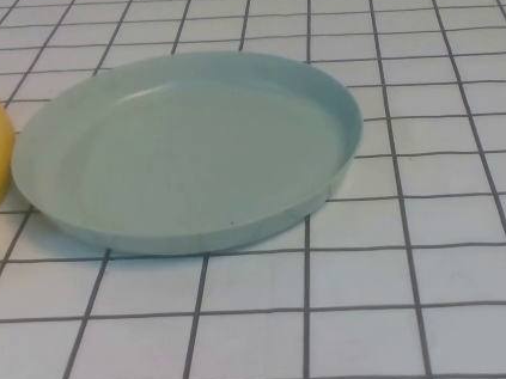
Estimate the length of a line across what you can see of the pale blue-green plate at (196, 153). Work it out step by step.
Actual span ≈ 19.1 cm
Opposite edges: (12, 161), (357, 145)
Span in the image = √((357 − 12)² + (161 − 145)²) = 345 px
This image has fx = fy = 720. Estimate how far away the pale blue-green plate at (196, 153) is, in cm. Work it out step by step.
Depth = focal length × actual span ÷ span in the image = 720 × 19.1 ÷ 345 = 39.9 cm
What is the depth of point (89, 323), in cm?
33.1
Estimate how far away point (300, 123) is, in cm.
45.3
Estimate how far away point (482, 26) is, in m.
0.557
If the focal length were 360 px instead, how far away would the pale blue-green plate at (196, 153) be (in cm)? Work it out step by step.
Depth = focal length × actual span ÷ span in the image = 360 × 19.1 ÷ 345 = 19.9 cm
